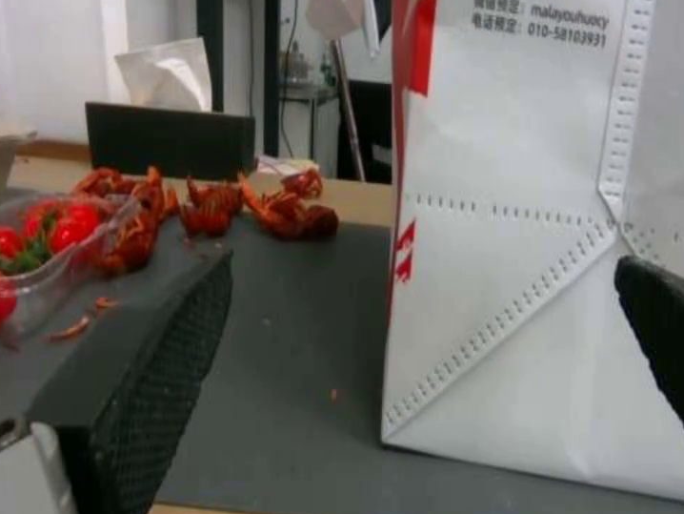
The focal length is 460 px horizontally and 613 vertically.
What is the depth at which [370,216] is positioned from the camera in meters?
0.608

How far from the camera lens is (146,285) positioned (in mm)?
389

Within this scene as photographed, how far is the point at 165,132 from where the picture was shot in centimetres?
71.5

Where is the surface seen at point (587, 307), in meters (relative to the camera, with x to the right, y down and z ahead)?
(0.107, 0.017, 0.192)

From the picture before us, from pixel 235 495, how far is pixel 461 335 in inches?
4.40

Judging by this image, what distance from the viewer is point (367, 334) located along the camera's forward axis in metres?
0.331

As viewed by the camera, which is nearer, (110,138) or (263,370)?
(263,370)

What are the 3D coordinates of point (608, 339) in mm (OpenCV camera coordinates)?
(117, 27, 192)

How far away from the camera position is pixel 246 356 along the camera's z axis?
302 millimetres

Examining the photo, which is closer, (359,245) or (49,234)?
(49,234)

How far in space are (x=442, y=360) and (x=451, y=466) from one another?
40 mm

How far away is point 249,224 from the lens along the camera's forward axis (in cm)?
53.8

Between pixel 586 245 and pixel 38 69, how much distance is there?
2.838 ft

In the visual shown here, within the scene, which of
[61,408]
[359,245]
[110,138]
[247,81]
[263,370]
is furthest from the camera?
[247,81]

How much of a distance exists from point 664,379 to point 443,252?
0.109 metres

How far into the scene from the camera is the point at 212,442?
0.234m

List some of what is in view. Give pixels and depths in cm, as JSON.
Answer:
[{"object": "bag", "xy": [592, 215], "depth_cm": 18.7}]

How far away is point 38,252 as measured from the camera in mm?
376
